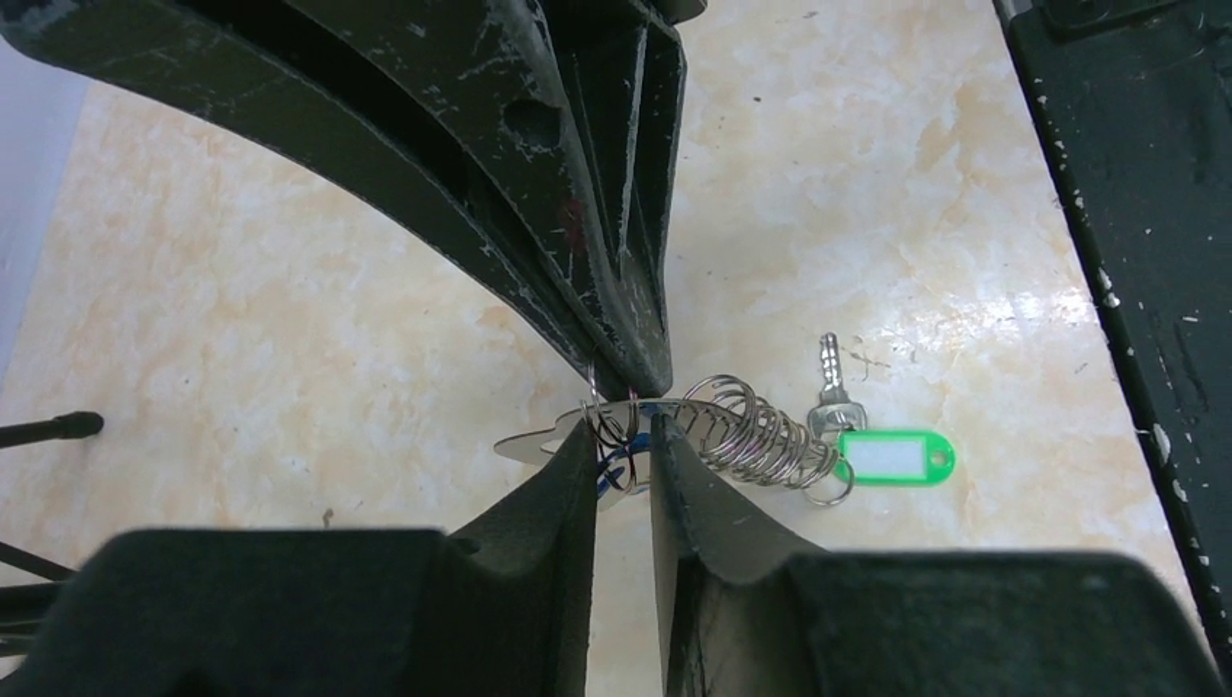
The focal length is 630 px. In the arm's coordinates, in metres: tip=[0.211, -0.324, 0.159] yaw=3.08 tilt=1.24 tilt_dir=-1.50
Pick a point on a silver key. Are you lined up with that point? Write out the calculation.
Silver key: at (840, 414)
Spot straight below the gripper: (625, 430)
Offset right in the image ≈ 0.045 m
Offset up in the image ≈ 0.035 m
Image right, in the arm's axes = (cos(yaw), sin(yaw)) = (cos(3.08), sin(3.08)) = (-0.998, 0.062)
Image up, in the arm's axes = (-sin(yaw), cos(yaw)) = (-0.062, -0.998)
Move = offset right * image right + offset up * image up = 0.045 * (-0.998, 0.062) + 0.035 * (-0.062, -0.998) = (-0.047, -0.032) m
Target = tip + move = (0.211, -0.324) + (-0.047, -0.032) = (0.164, -0.356) m
Distance to move = sqrt((-0.047)^2 + (-0.032)^2) = 0.057 m
Lined up (within 0.02 m)? 0.057 >= 0.02, so no
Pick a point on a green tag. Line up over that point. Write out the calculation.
Green tag: at (900, 458)
Spot straight below the gripper: (625, 430)
Offset right in the image ≈ 0.066 m
Offset up in the image ≈ 0.014 m, ignoring height (the point only appears below the landing spot because of the viewpoint)
Image right, in the arm's axes = (cos(yaw), sin(yaw)) = (cos(3.08), sin(3.08)) = (-0.998, 0.062)
Image up, in the arm's axes = (-sin(yaw), cos(yaw)) = (-0.062, -0.998)
Move = offset right * image right + offset up * image up = 0.066 * (-0.998, 0.062) + 0.014 * (-0.062, -0.998) = (-0.067, -0.010) m
Target = tip + move = (0.211, -0.324) + (-0.067, -0.010) = (0.144, -0.334) m
Distance to move = sqrt((-0.067)^2 + (-0.010)^2) = 0.068 m
Lined up to begin with (within 0.02 m)? 0.068 >= 0.02, so no
